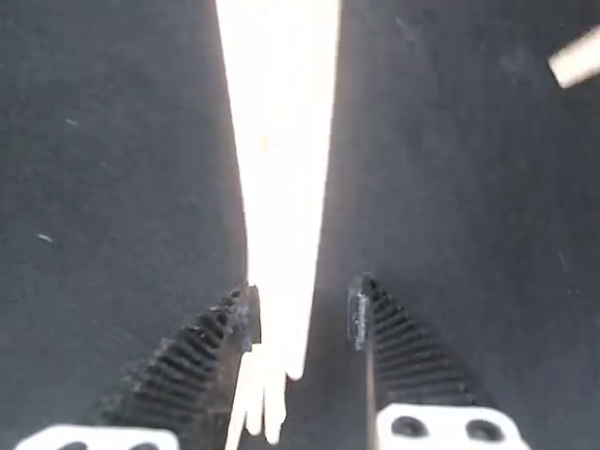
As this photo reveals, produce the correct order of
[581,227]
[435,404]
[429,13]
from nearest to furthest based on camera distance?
1. [435,404]
2. [429,13]
3. [581,227]

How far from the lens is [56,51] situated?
119 millimetres

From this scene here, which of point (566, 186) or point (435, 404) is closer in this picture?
point (435, 404)

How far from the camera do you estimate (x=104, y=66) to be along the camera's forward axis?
0.12 metres

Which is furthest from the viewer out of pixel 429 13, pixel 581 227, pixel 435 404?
pixel 581 227

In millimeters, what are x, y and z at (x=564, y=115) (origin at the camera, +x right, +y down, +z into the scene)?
(82, -34, 139)

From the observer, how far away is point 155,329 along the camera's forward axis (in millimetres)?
152

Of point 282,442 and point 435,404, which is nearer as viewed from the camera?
point 435,404

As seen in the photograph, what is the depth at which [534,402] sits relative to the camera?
0.18 m

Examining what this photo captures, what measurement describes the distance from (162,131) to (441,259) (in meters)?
0.10

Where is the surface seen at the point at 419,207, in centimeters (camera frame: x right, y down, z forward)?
(3.9, -0.6, 14.5)

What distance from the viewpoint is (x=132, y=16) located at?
0.12 m

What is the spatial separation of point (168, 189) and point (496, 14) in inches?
4.26

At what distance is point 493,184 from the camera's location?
0.474ft

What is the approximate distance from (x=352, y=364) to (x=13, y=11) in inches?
6.02

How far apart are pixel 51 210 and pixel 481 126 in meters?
0.13

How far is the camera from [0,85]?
121mm

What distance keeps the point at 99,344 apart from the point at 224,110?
0.09 metres

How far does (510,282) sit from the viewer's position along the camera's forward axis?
0.520ft

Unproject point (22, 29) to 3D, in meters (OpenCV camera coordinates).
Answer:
(-0.074, -0.052, 0.117)

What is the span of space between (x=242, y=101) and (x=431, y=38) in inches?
2.25

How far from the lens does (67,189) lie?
0.433 ft

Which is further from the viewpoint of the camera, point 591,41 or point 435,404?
point 591,41
